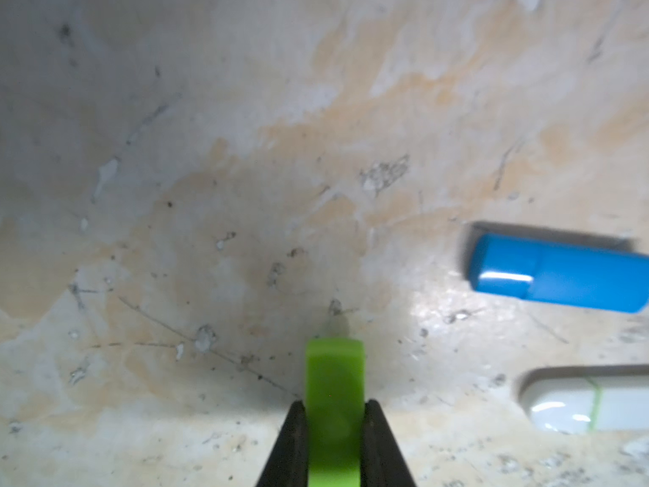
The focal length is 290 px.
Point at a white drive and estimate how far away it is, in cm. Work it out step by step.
Position in the image: (615, 409)
Edges: (614, 376), (616, 430)
Size in pixels = √((616 - 614)² + (430 - 376)²) = 54 px
Actual size ≈ 1.8 cm
Distance from the camera = focal length · actual size / size in pixels = 290 · 1.8 / 54 = 9.7 cm
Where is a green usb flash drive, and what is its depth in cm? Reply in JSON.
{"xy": [335, 384], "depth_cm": 7.8}
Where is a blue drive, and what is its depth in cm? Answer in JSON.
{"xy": [564, 272], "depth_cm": 8.1}
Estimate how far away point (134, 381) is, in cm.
10.2
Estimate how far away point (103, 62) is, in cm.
7.5
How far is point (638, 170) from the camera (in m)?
0.08
